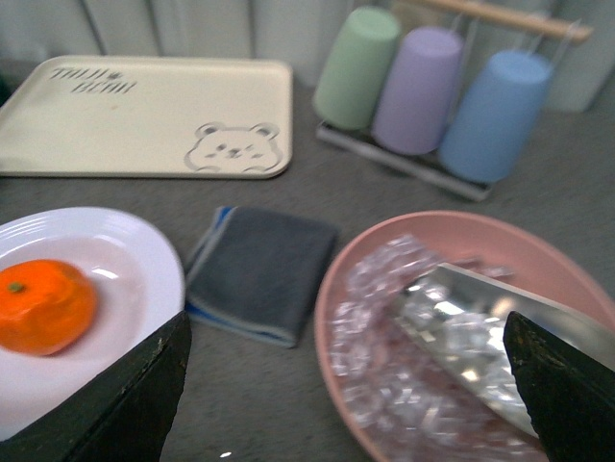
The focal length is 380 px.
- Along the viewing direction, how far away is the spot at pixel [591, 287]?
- roughly 25.9 cm
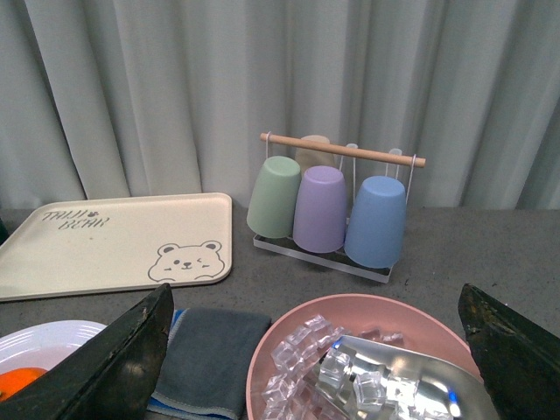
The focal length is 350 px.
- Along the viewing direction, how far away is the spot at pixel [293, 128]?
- roughly 67.1 cm
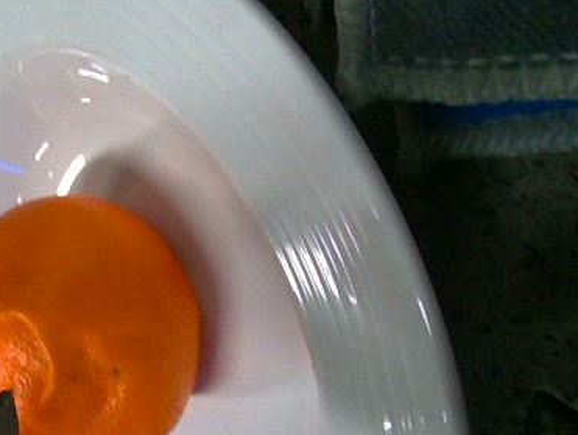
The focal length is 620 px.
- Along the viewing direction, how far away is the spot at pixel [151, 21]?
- roughly 11.3 cm
